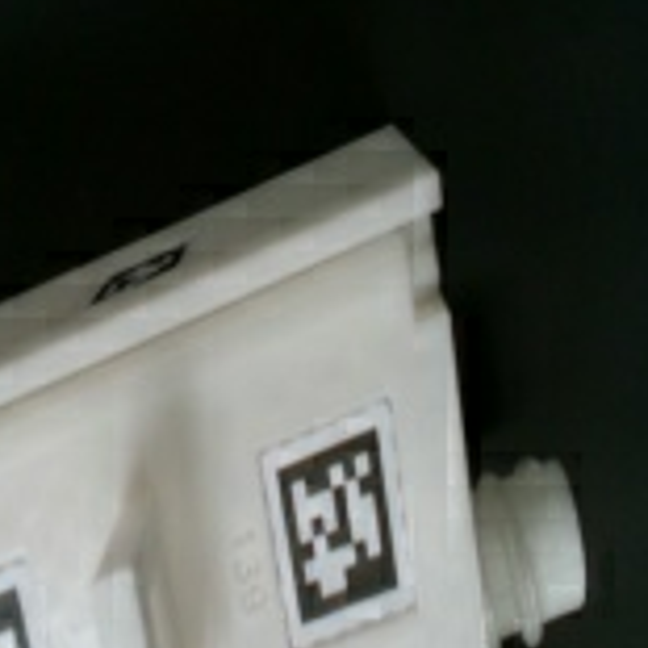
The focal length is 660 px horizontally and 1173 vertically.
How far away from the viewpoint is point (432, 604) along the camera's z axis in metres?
0.132

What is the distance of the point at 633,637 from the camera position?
0.652ft

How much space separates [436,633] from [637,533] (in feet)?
0.297

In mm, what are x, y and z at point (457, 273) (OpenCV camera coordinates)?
(36, -8, 182)

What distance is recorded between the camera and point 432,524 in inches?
5.11

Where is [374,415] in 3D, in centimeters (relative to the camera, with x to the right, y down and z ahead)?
(1.0, 1.0, 12.6)

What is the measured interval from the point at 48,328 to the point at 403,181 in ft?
0.246

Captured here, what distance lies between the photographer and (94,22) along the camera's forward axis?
0.169 metres

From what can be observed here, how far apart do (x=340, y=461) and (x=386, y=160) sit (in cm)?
4.0

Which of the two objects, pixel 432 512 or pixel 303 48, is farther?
pixel 303 48

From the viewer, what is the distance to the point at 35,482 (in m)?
0.126

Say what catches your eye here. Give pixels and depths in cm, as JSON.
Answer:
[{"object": "cabinet", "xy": [211, 386], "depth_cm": 12.5}, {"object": "round peg", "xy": [549, 553], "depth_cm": 15.2}]

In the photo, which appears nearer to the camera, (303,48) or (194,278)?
(194,278)

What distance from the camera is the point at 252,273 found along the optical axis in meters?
0.122

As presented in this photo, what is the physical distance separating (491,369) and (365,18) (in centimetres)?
6.4

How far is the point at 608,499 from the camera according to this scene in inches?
7.57

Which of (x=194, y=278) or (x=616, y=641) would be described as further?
(x=616, y=641)

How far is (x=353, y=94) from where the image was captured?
17.4 cm
